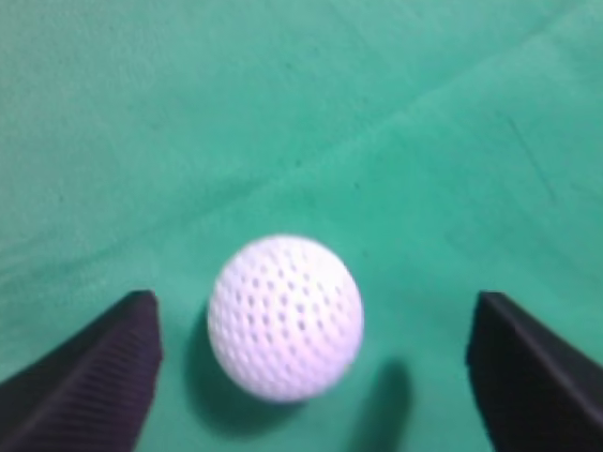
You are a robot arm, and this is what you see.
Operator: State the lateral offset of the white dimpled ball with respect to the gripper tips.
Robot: Approximately 8 mm to the left.
